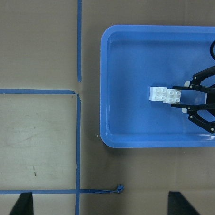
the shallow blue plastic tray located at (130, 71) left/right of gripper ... Right
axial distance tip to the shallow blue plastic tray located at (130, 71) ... 14.3 inches
